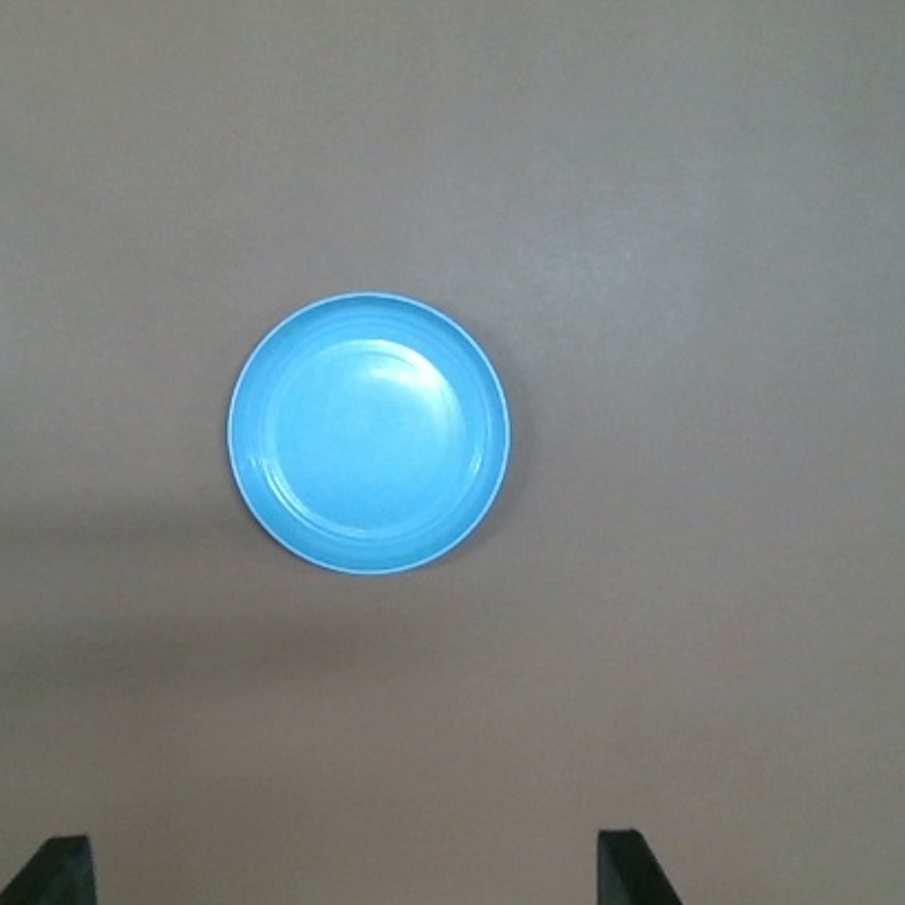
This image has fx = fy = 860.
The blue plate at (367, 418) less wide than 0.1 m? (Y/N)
N.
